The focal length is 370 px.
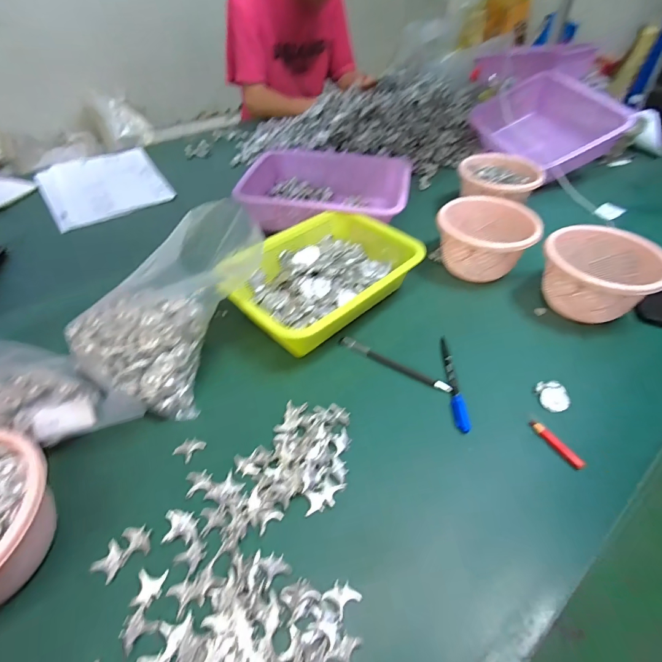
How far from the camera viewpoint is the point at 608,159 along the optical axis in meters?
0.866

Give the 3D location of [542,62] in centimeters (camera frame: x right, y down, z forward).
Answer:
(53.3, -67.6, 93.7)

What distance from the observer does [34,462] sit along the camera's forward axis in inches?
12.11

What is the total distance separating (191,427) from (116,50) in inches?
72.52

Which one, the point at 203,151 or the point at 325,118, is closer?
the point at 325,118

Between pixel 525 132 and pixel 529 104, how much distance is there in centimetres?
22.8

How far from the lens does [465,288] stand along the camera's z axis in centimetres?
59.3

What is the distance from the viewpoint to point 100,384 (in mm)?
403

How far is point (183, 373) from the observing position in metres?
0.431

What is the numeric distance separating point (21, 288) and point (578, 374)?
0.808 meters

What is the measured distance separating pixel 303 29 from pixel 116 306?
1023 mm

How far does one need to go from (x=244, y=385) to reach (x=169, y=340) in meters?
0.104

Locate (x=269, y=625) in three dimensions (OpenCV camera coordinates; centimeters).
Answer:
(-4.8, 23.3, 29.4)

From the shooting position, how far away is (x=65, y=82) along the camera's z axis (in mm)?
1488

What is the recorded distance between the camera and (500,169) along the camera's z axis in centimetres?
71.9

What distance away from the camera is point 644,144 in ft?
2.958

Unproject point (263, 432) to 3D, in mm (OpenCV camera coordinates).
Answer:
(-77, 115, 425)

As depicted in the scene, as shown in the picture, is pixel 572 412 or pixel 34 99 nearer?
pixel 572 412

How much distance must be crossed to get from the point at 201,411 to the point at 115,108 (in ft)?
4.459

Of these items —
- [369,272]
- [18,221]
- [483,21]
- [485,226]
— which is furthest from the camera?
[483,21]

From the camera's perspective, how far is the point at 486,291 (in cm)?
58.6

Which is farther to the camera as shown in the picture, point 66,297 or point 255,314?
point 66,297

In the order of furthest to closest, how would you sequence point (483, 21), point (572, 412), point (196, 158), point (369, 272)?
1. point (483, 21)
2. point (196, 158)
3. point (369, 272)
4. point (572, 412)
